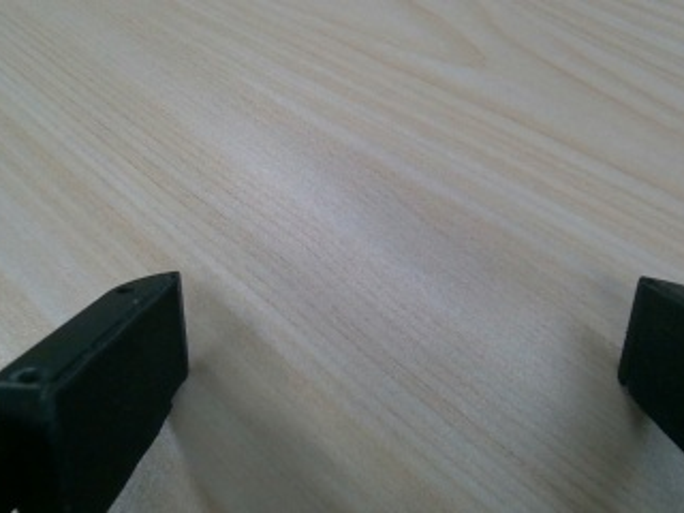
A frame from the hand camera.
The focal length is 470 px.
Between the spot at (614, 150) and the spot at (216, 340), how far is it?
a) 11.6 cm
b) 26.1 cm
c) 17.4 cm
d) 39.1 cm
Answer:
a
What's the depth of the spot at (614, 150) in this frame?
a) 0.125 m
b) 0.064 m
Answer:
a
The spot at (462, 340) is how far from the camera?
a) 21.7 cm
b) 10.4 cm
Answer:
b
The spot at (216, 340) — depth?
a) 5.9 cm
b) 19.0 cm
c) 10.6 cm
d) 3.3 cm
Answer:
c
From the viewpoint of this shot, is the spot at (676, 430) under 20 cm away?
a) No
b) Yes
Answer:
b
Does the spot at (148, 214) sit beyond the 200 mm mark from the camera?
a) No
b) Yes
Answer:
a
